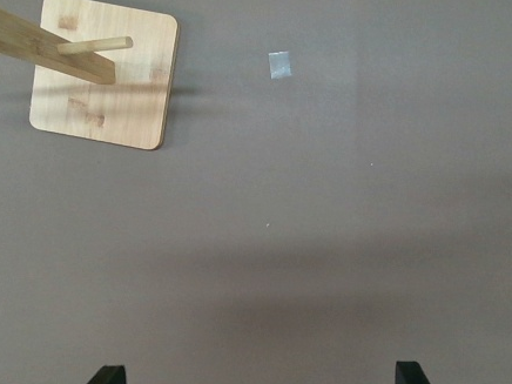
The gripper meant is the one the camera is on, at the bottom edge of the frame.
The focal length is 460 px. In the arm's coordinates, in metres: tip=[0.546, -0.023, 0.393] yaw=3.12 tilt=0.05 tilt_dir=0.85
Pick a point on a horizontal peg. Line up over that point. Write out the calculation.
Horizontal peg: at (115, 44)
Spot straight below the gripper: (295, 211)
Gap right in the image ≈ -0.144 m
Gap up in the image ≈ 0.169 m
Image right, in the arm's axes = (cos(yaw), sin(yaw)) = (cos(3.12), sin(3.12)) = (-1.000, 0.022)
Image up, in the arm's axes = (-sin(yaw), cos(yaw)) = (-0.022, -1.000)
Move = gap right × image right + gap up × image up = -0.144 × (-1.000, 0.022) + 0.169 × (-0.022, -1.000) = (0.140, -0.172) m
New position = tip + move = (0.546, -0.023) + (0.140, -0.172) = (0.686, -0.195) m
Distance to move = √(0.140² + (-0.172)²) = 0.222 m
Already lined up (within 0.02 m)? 0.222 ≥ 0.02, so no
